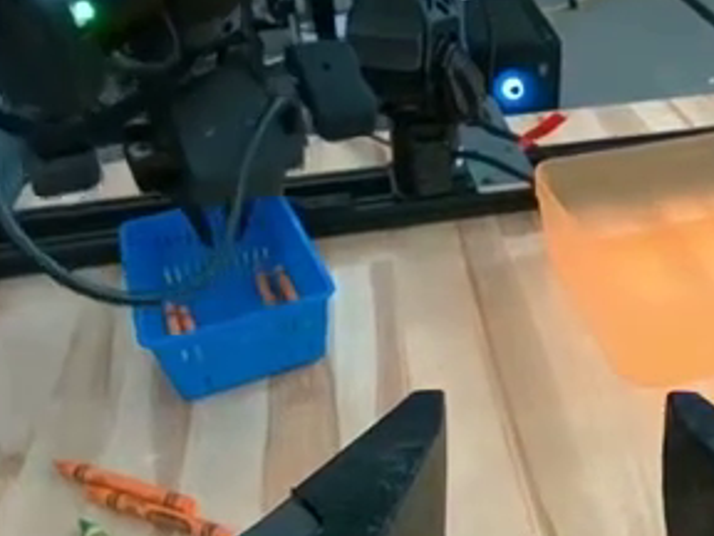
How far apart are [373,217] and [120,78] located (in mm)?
298

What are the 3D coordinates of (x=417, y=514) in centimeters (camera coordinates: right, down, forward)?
(0.6, 2.4, 7.9)

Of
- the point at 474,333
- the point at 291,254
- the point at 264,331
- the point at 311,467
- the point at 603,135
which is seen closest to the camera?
the point at 311,467

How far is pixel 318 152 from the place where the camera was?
749 mm

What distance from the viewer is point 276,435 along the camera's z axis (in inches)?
18.65

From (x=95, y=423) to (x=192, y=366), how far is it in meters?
0.071

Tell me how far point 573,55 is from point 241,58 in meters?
3.039

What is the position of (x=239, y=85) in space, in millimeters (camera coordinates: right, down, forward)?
(-57, -91, 424)

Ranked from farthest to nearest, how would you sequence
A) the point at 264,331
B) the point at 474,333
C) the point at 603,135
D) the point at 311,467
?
the point at 603,135
the point at 474,333
the point at 264,331
the point at 311,467

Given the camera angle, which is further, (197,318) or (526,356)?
(197,318)

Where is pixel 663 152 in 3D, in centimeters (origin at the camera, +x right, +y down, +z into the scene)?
(23.1, -8.8, 58.6)

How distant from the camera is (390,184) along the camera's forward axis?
2.196ft

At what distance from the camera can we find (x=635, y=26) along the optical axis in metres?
3.457

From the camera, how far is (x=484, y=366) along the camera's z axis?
1.629 ft

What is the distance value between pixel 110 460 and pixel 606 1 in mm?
3811

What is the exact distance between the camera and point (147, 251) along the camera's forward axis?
0.583 meters

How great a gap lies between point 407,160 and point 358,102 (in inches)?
6.40

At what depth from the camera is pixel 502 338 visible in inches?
20.37

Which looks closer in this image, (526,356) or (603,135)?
(526,356)

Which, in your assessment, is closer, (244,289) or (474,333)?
(474,333)

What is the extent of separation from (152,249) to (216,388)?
129 mm

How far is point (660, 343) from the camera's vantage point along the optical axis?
441mm

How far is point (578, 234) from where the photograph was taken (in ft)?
1.648
